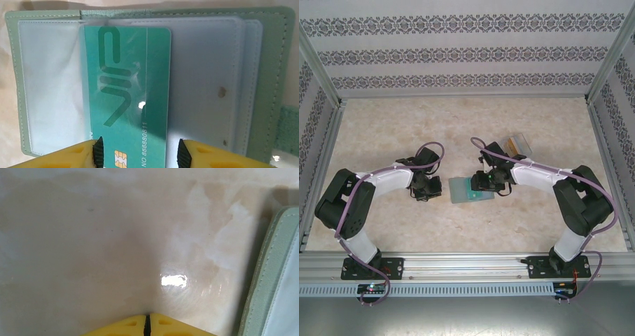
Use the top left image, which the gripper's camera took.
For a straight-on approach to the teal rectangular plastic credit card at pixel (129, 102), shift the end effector 1 cm left and 1 cm up.
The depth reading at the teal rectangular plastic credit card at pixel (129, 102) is 11 cm.
